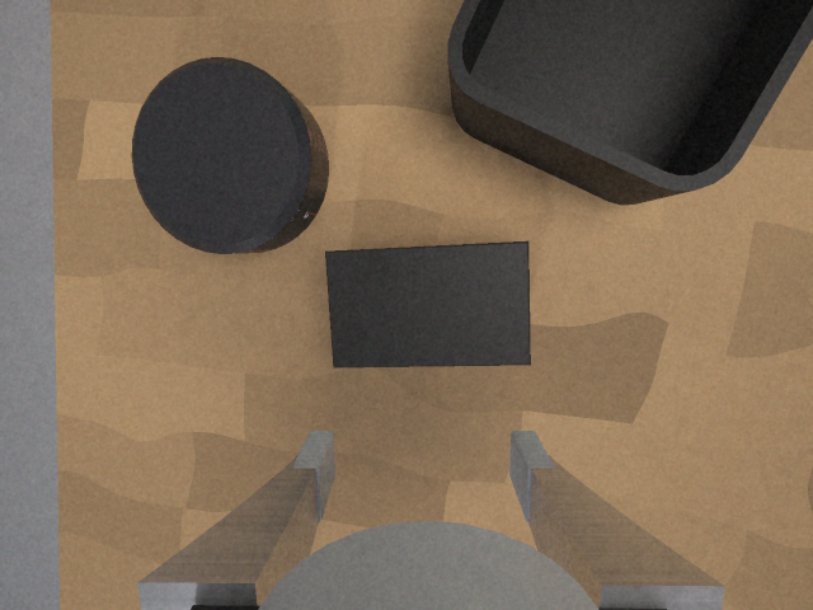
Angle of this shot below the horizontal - 79°
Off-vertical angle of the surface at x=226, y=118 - 90°
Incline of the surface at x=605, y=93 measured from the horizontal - 0°
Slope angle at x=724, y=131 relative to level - 90°
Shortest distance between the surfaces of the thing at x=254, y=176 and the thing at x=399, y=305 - 2.3 cm
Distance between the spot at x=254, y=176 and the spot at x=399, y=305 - 8.5 cm
